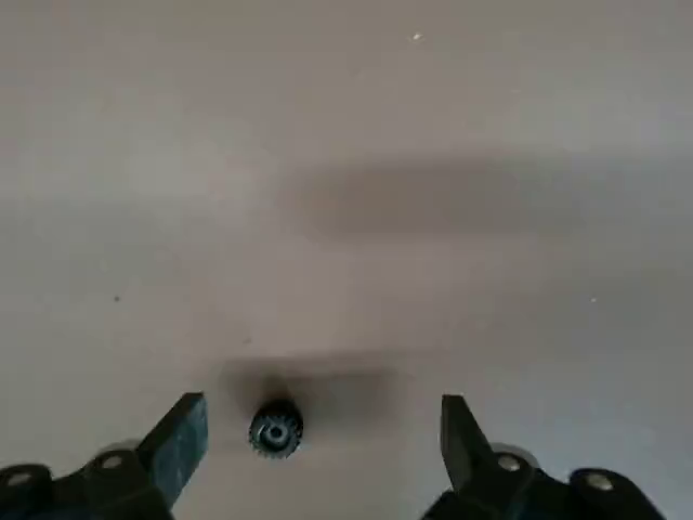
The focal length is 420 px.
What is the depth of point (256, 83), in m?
0.16
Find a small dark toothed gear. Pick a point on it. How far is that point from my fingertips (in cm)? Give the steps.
Where the fingertips would meet: pixel (326, 402), depth ≈ 15.6 cm
Small dark toothed gear: pixel (275, 433), depth ≈ 17.6 cm
Forward = object depth - fingertip depth = 17.6 - 15.6 = 2.0 cm
Right of the fingertips ≈ -2.2 cm
Down from the fingertips ≈ 2.0 cm
Distance = √(forward² + right² + down²) = √(2.0² + (-2.2)² + 2.0²) = 3.6 cm
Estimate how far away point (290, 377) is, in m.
0.18
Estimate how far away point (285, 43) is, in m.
0.16
